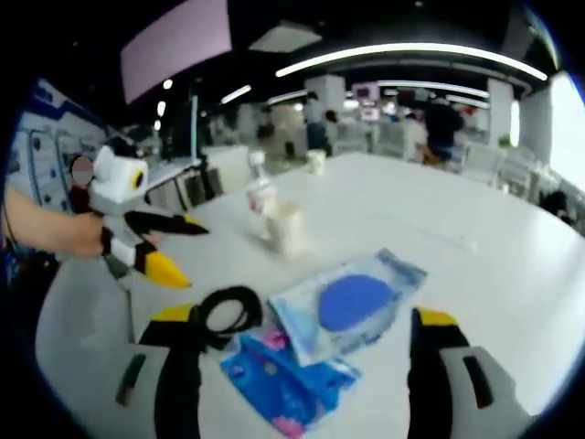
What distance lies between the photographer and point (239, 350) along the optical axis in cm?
18.4

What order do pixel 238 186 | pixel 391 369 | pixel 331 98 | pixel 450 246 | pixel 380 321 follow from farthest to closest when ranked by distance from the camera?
pixel 331 98 → pixel 238 186 → pixel 450 246 → pixel 380 321 → pixel 391 369

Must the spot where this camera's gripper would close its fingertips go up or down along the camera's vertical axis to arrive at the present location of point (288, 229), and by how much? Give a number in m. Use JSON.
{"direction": "up", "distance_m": 0.046}

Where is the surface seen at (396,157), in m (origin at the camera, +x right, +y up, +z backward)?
(1.245, 0.866, -2.250)

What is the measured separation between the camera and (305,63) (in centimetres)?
320.6

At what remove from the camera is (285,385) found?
0.151 m

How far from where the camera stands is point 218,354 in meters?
0.193

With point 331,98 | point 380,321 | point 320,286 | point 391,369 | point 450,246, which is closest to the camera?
point 391,369

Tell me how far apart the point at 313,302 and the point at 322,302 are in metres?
0.013

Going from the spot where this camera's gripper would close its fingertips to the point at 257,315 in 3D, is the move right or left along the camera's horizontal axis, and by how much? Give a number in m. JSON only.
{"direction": "left", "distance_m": 0.071}

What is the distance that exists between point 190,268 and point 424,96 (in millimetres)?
3442

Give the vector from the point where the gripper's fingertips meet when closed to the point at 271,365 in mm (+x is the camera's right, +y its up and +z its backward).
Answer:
(-43, -97, -39)

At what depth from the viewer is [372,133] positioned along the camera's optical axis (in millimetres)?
2997

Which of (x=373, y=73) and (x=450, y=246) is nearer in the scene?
(x=450, y=246)

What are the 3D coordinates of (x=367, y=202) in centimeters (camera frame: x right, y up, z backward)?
(18.2, 5.7, -51.2)

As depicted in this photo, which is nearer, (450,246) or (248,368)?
(248,368)

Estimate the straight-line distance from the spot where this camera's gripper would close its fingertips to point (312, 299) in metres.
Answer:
0.138

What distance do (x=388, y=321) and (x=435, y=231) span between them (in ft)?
0.876

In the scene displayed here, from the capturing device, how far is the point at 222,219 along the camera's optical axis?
1.680ft

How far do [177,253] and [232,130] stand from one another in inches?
185.09

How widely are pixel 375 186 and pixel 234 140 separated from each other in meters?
4.556

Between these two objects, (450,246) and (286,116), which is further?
(286,116)

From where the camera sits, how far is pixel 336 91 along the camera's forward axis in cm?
371.6

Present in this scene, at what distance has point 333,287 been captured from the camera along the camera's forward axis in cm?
26.5

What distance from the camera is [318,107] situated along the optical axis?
10.180ft

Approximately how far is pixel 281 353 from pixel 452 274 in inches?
11.72

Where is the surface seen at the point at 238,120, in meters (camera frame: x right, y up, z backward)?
(-1.563, 2.533, -4.116)
